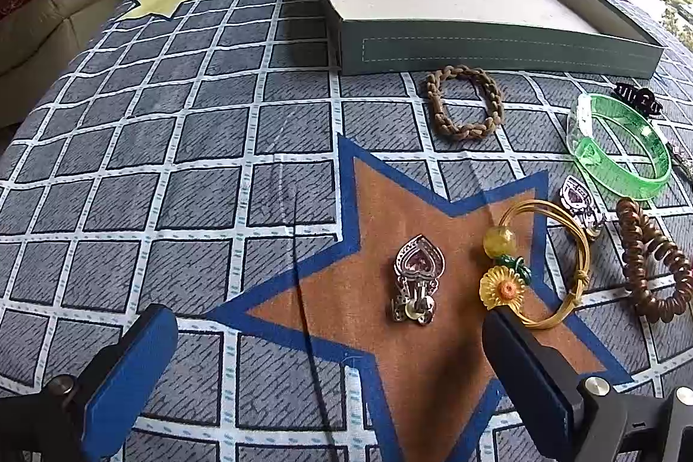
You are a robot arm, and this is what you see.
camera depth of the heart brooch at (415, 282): 5 in.
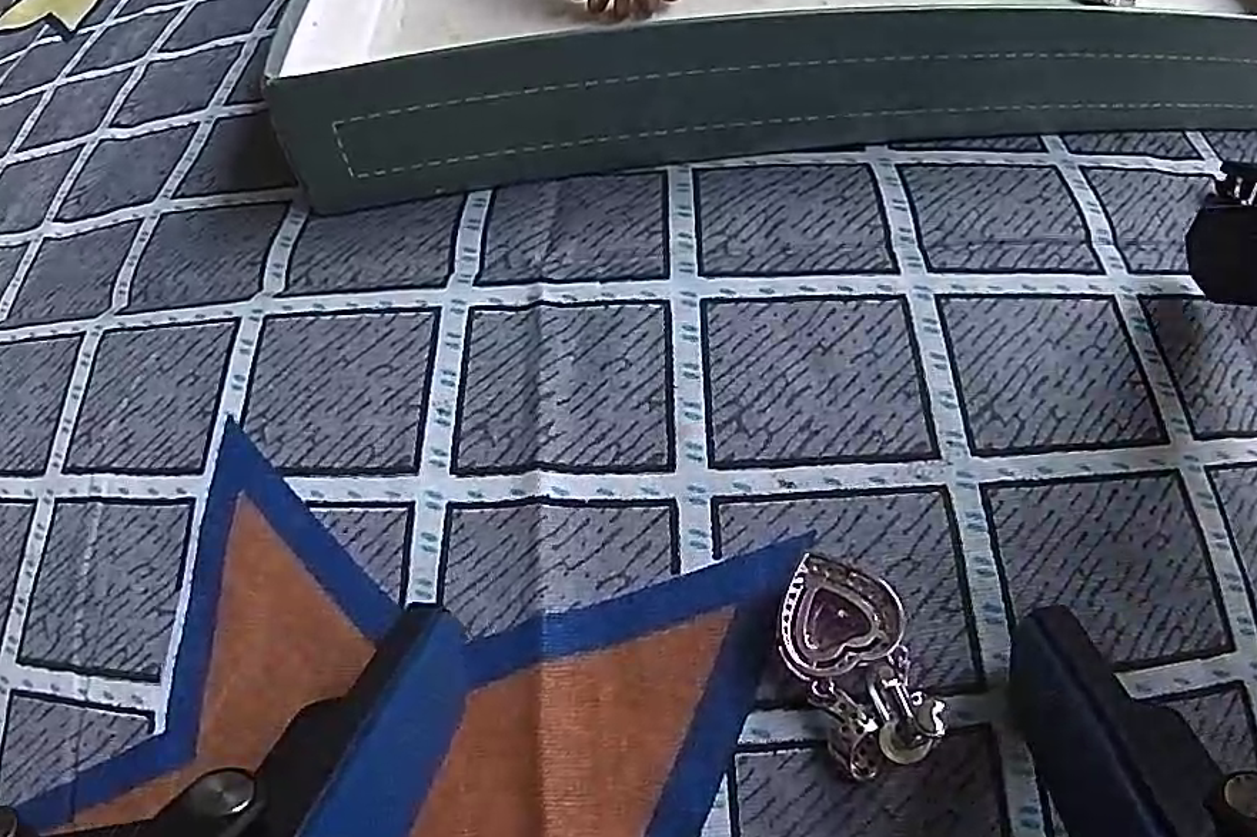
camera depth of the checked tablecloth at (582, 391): 6 in.
